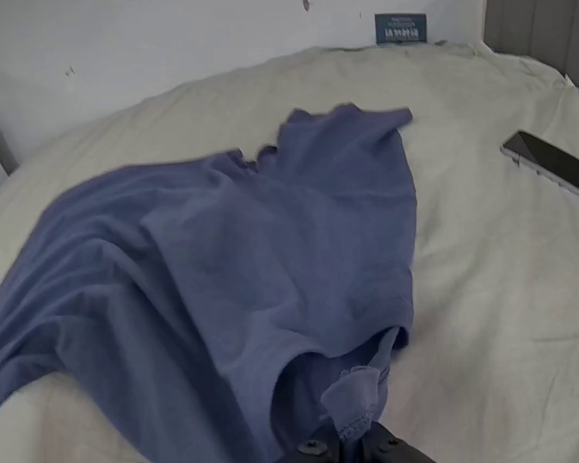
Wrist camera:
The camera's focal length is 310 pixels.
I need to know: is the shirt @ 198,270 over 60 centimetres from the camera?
No
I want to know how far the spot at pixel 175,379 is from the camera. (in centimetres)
19.1
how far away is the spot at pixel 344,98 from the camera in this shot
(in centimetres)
48.3
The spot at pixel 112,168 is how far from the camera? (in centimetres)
52.7
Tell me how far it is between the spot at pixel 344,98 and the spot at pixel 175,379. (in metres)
0.464
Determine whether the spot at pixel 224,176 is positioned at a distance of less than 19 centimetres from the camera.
No
